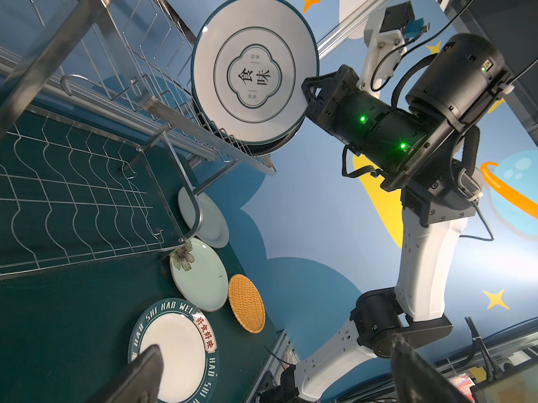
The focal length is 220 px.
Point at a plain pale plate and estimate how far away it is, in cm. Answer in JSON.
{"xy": [213, 232], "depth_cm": 74.3}
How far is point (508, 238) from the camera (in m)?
0.633
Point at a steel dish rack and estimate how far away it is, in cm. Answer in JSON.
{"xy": [54, 170], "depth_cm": 38.5}
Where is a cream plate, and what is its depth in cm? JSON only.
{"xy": [256, 48], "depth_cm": 34.2}
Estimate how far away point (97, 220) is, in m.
0.417
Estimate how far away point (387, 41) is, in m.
0.259
